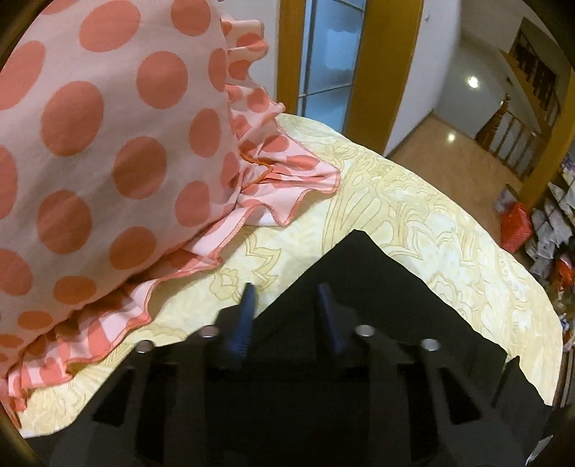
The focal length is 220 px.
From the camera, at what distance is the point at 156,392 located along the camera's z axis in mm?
49

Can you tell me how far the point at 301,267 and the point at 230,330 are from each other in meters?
0.069

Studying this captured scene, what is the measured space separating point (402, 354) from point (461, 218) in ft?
0.614

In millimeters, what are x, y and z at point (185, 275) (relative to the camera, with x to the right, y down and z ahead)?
(-57, 24, 115)

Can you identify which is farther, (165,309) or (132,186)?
(165,309)

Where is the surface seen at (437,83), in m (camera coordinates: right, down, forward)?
(1.860, -1.842, 1.760)

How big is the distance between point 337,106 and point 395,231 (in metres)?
1.189

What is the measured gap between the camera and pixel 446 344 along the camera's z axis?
10.5 cm

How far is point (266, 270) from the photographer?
13.6cm

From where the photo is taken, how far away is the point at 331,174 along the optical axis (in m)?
0.191

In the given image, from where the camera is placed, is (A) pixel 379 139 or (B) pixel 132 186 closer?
(B) pixel 132 186

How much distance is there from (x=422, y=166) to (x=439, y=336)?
2.083 metres

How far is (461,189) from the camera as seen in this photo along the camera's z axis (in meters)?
1.532

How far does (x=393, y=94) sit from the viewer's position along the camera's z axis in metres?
0.917

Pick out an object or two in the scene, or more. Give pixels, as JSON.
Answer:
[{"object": "window", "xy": [327, 54]}]

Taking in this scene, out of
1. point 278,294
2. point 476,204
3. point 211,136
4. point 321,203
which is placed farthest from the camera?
point 476,204

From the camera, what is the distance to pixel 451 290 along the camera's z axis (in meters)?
0.129

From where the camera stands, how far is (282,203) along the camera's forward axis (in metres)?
0.156
